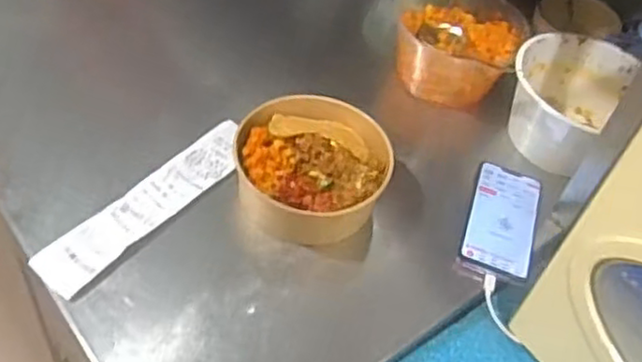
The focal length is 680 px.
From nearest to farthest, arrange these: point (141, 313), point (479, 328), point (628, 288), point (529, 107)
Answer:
point (628, 288) → point (141, 313) → point (479, 328) → point (529, 107)

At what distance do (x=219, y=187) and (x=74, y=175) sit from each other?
156 mm

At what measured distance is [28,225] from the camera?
2.182 ft

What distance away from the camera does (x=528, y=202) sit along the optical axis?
2.479 feet

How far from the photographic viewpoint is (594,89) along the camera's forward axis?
0.864 m

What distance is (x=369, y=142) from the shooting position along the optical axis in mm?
719

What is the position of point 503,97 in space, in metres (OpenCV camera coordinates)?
(0.238, -0.109, 0.883)

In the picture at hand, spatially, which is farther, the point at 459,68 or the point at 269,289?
the point at 459,68

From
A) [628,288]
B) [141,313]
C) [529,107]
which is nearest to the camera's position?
[628,288]

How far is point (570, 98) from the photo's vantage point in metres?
0.878

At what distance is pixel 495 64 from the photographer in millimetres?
822

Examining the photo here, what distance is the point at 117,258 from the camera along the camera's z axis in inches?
25.31

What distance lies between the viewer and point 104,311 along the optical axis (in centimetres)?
60.9

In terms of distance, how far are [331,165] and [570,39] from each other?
369 millimetres

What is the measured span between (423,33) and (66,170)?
461 millimetres

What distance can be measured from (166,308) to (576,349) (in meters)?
0.370

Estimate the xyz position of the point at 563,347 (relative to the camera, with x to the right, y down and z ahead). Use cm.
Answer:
(22.0, 15.0, 61.9)

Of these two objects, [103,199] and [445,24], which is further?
[445,24]

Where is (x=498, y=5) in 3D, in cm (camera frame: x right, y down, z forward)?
(23.2, -22.9, 88.6)

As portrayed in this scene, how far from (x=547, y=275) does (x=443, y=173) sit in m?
0.343

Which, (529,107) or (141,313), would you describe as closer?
(141,313)

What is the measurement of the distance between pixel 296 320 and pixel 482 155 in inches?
15.80

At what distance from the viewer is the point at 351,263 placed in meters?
0.702
